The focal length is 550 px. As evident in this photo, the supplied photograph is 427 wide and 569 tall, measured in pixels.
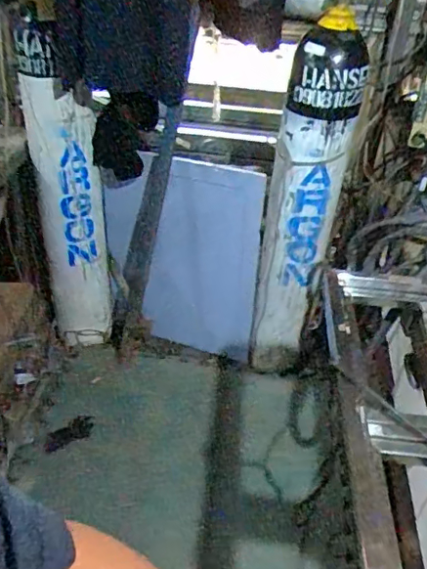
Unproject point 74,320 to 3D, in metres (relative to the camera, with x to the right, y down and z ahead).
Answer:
(-0.507, 0.129, 2.020)

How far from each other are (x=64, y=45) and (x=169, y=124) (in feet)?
2.24

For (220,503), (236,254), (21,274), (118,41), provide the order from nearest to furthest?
(118,41) < (220,503) < (236,254) < (21,274)

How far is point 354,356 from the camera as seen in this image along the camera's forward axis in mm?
1777

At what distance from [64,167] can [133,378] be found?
787mm

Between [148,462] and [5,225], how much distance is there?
3.138 feet

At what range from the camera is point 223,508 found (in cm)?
166.1

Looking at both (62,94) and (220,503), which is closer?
(62,94)

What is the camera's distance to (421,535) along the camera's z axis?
1.08 m

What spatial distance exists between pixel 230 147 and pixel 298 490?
4.316 feet

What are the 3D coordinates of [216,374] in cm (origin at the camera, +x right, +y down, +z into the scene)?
(1.1, 32.8, 202.7)

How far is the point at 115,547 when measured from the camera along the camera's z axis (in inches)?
15.17

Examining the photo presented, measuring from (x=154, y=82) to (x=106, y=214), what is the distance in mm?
460

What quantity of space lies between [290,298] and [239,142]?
0.75 metres

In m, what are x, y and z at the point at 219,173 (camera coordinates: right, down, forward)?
(0.019, -0.353, 1.730)

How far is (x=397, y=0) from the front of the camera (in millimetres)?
1457

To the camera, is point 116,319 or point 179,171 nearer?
point 179,171

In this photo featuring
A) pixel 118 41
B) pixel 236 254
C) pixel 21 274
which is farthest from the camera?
pixel 21 274

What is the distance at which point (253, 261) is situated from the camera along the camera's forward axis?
6.077ft

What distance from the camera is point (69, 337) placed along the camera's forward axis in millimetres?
2027

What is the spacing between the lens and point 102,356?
6.677ft

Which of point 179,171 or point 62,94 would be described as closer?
point 62,94

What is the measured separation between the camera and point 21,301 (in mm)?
2048
